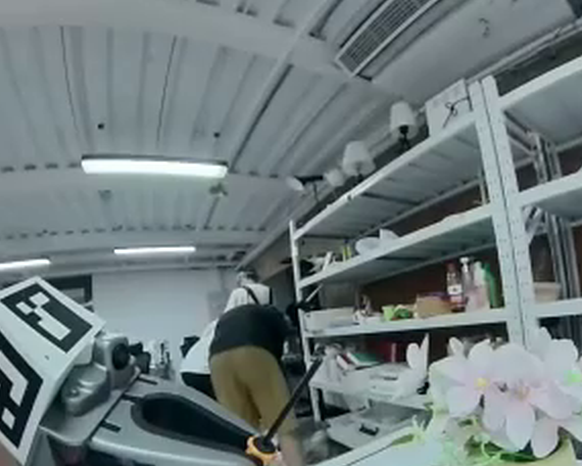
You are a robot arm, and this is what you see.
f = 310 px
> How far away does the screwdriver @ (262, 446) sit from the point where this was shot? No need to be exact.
0.2 m
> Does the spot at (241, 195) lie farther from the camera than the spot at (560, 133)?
Yes
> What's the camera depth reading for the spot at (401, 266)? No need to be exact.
2.1 m
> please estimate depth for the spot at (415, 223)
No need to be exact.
2.3 m
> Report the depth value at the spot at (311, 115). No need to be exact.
2.9 m
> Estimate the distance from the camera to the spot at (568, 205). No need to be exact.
0.9 m
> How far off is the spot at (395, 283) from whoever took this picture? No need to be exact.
2.4 m
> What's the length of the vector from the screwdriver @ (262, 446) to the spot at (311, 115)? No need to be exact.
3.0 m
